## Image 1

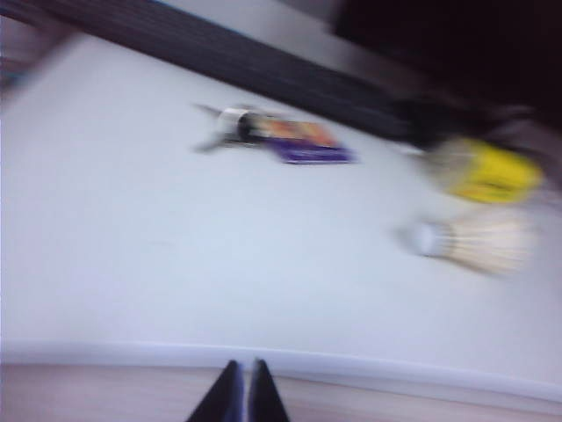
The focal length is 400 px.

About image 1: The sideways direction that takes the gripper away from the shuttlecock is left.
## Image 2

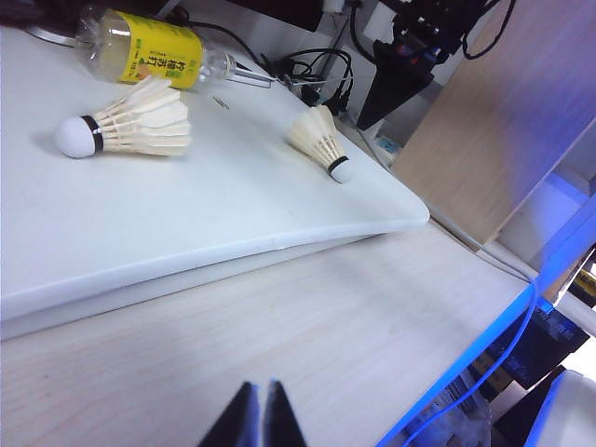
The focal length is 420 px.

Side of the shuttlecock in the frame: left.
